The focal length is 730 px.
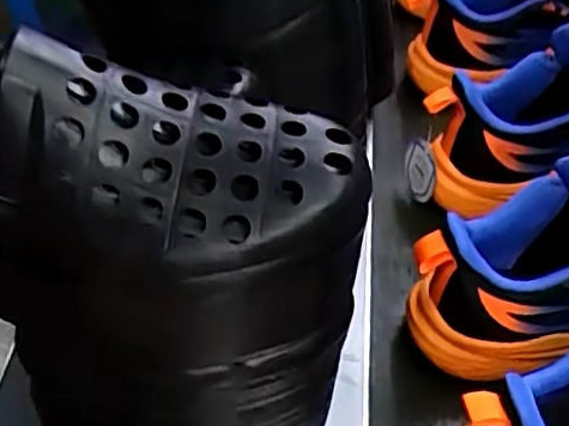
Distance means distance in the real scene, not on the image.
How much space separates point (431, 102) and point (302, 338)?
0.243m

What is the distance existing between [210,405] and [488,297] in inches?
7.06

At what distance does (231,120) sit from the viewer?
0.298 m

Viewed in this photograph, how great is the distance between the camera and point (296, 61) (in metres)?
0.447

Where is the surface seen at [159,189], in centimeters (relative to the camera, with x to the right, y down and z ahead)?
(-4.8, -0.9, 28.2)

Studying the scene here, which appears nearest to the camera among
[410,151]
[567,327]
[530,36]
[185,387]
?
[185,387]

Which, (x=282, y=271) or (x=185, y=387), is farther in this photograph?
(x=185, y=387)

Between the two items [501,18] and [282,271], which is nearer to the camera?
[282,271]

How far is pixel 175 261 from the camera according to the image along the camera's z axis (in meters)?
0.283

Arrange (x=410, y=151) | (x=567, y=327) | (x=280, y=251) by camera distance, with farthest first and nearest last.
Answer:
1. (x=410, y=151)
2. (x=567, y=327)
3. (x=280, y=251)

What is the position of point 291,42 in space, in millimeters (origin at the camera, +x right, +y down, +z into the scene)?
(4, -102, 437)

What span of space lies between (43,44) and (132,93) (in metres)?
0.037

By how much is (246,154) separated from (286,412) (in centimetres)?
15.4

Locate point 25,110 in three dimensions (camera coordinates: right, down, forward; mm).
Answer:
(-96, -38, 272)

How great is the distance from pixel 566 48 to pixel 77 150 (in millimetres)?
405

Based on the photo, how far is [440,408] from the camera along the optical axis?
460 mm

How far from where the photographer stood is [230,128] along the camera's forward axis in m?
0.292

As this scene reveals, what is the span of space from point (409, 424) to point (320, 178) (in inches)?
9.52

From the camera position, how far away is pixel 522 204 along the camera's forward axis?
1.486 ft

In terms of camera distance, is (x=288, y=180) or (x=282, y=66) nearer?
(x=288, y=180)

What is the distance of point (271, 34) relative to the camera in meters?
0.436

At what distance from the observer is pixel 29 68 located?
0.279m

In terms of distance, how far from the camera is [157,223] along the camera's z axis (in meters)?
0.290
